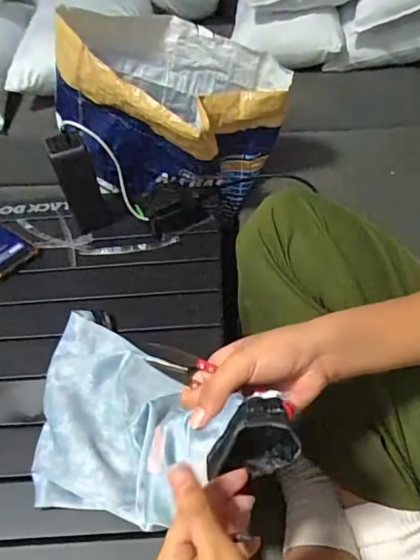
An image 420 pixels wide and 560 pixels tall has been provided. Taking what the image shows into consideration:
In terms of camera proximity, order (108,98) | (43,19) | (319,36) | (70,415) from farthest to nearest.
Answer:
(319,36) → (43,19) → (108,98) → (70,415)

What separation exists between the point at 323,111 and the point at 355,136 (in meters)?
0.268

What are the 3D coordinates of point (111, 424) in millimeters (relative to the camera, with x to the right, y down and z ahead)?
(-102, 151, 472)

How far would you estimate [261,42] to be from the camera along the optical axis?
1118mm

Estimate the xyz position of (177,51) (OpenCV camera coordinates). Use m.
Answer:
(-0.050, -0.357, 0.753)

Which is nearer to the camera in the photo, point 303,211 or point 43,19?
point 303,211

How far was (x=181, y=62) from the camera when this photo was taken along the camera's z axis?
0.767 m

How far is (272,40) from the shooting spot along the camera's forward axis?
111.4 cm

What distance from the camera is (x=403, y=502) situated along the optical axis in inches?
16.69

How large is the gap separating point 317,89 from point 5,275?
2.811 feet

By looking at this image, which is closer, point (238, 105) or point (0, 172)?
point (238, 105)

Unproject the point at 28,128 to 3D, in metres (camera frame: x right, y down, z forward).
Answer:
(-0.401, -0.333, 1.065)

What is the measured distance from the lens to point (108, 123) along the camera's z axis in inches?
27.46

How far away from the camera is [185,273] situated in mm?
644

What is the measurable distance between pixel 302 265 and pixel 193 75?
0.487 metres

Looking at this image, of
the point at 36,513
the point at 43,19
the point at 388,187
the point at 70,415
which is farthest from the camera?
the point at 43,19

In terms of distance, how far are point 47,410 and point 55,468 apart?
6.4cm

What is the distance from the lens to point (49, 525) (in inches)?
16.47

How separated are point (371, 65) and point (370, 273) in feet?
2.795

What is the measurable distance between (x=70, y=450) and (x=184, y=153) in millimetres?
446

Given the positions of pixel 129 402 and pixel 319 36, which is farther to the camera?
pixel 319 36

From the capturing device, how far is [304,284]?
0.440 meters

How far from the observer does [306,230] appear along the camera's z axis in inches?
17.50
